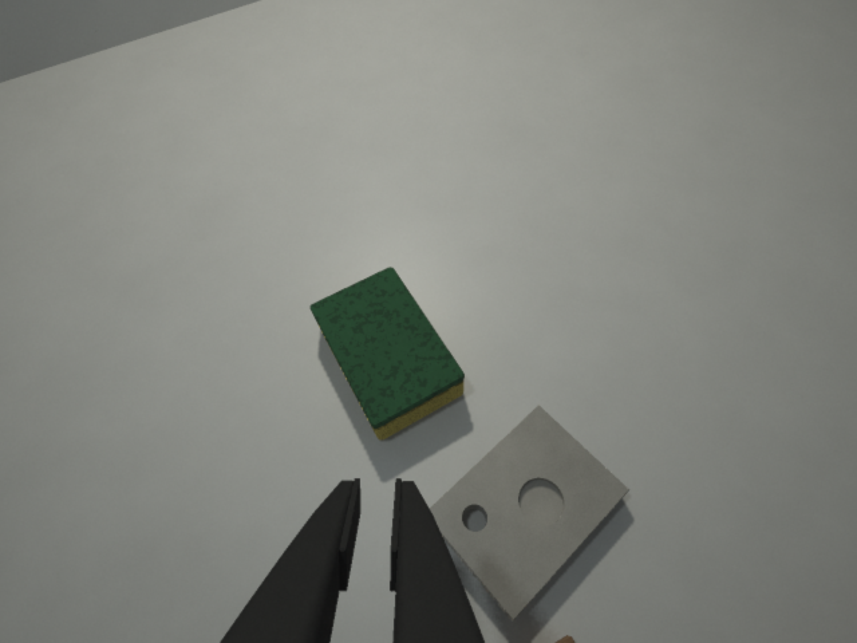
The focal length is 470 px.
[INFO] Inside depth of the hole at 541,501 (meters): 0.005
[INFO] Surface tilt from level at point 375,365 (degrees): 0
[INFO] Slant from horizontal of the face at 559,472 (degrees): 0
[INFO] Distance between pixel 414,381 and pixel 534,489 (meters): 0.094
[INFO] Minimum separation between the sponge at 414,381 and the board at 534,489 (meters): 0.040
